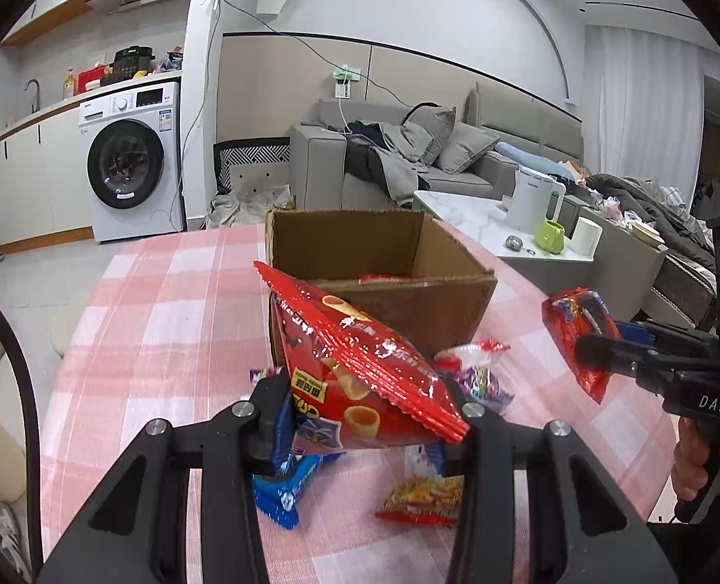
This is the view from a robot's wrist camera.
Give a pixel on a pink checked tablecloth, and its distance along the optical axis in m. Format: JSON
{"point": [172, 320], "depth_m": 0.31}
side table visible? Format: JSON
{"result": true}
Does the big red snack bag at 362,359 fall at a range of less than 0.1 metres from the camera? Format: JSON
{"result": true}
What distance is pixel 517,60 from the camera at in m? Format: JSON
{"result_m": 1.96}
